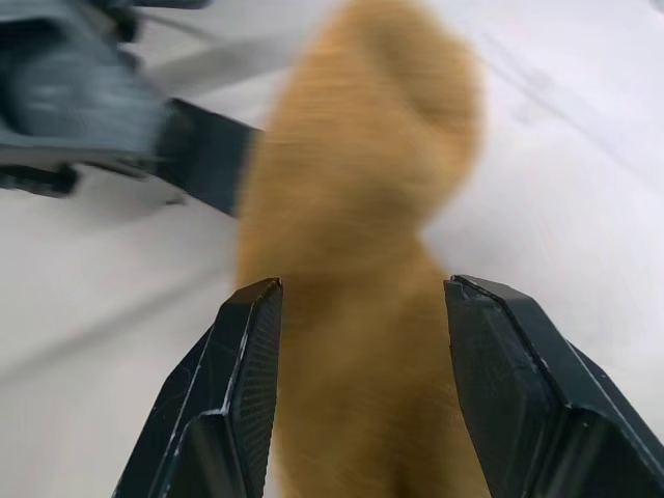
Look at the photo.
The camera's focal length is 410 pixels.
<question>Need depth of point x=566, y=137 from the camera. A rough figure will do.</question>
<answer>Approximately 9 inches.</answer>
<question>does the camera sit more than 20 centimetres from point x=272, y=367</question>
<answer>no</answer>
